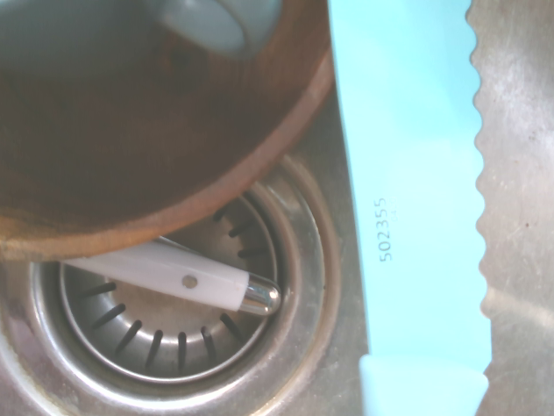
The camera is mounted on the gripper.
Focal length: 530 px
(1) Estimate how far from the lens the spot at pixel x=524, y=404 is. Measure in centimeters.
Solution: 18.8
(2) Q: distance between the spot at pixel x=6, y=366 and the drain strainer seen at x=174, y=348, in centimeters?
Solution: 5.5
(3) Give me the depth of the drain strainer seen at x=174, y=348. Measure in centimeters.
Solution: 19.5
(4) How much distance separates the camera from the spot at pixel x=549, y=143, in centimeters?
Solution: 18.5
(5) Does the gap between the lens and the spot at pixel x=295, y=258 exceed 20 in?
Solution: No
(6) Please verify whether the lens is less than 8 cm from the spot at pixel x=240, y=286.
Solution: No
